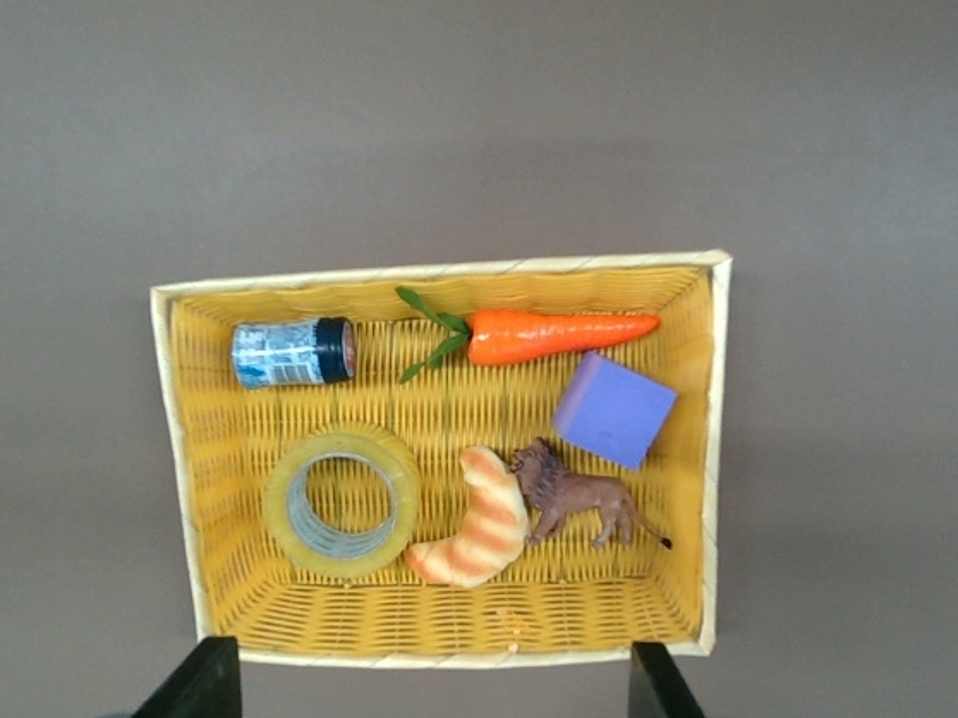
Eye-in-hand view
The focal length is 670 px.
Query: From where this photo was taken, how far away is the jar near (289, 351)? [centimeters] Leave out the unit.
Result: 46
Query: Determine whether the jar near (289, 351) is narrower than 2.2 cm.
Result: no
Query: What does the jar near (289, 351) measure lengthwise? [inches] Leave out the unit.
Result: 3
